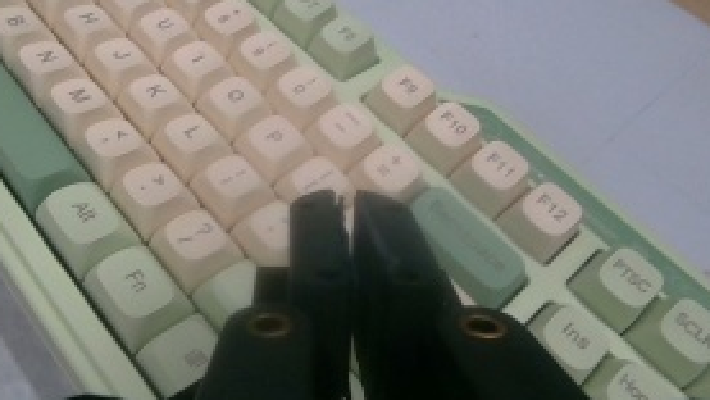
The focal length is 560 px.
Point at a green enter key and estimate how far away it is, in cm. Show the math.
Pixel: (467, 244)
Edge pixels: (418, 197), (514, 294)
Span in the image = √((514 - 418)² + (294 - 197)²) = 136 px
Physical span ≈ 3.6 cm
Distance from the camera = focal length × physical span / span in the image = 560 × 3.6 / 136 = 14.8 cm
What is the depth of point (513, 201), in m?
0.161
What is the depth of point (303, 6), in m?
0.190
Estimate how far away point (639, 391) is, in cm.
12.8
